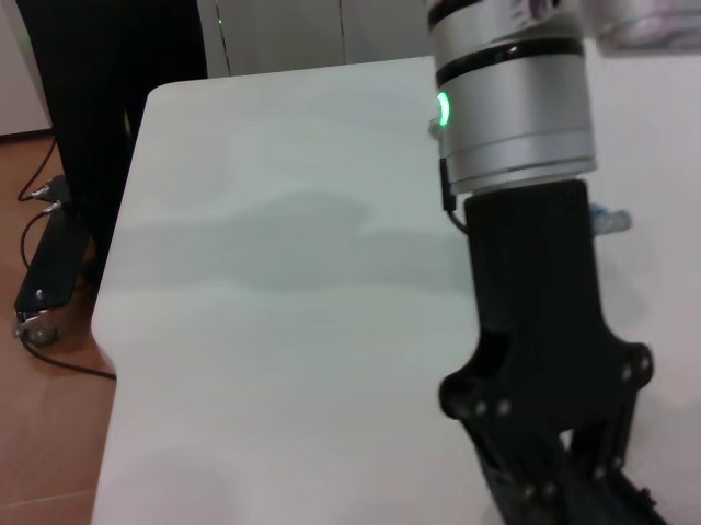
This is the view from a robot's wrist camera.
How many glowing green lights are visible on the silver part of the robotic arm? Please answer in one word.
One

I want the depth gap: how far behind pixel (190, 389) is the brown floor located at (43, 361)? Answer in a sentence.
The gap is 106.9 cm.

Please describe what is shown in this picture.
A silver and black robotic arm with a gripper extends over a white table, with a reddish-brown floor and some black cables visible to the left.

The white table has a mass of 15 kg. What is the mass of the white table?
15 kg

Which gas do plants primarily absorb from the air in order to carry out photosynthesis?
Plants primarily absorb carbon dioxide for photosynthesis.

